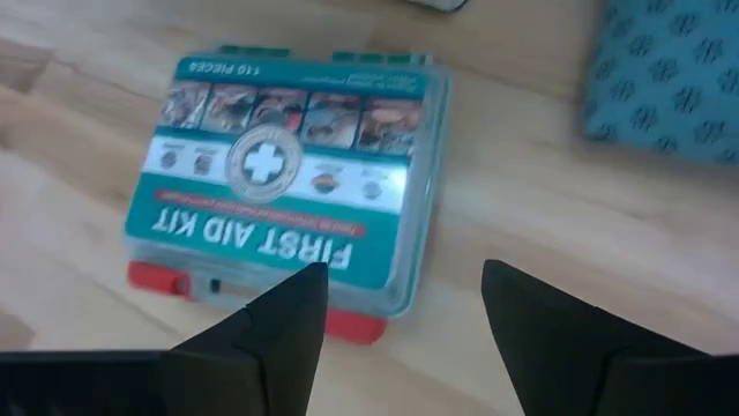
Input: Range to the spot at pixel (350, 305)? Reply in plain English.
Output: I'd estimate 15.2 centimeters.
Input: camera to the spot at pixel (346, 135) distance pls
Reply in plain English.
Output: Roughly 16.4 centimeters from the viewpoint.
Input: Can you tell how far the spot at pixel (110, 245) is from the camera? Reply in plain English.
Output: 23.5 centimeters from the camera.
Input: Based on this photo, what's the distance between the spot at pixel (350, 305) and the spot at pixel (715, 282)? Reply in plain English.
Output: It's about 16.2 centimeters.
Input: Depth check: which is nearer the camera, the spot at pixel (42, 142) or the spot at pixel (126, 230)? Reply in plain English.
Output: I'd say the spot at pixel (126, 230).
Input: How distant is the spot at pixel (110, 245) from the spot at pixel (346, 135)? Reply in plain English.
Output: Estimated: 17.9 centimeters.
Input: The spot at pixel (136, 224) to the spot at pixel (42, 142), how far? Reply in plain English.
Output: Roughly 16.3 centimeters.
